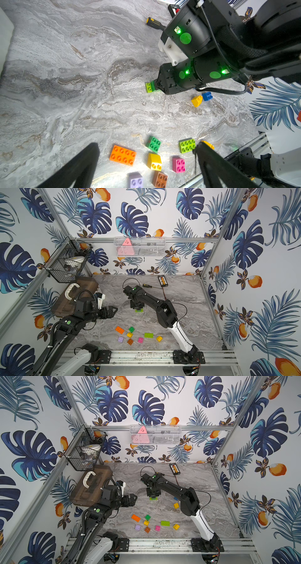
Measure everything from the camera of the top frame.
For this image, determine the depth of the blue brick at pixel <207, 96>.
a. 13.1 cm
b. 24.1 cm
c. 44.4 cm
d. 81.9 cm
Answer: c
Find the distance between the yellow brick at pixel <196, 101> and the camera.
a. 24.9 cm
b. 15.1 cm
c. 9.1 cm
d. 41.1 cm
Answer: d
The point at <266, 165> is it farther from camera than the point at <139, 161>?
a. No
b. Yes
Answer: b
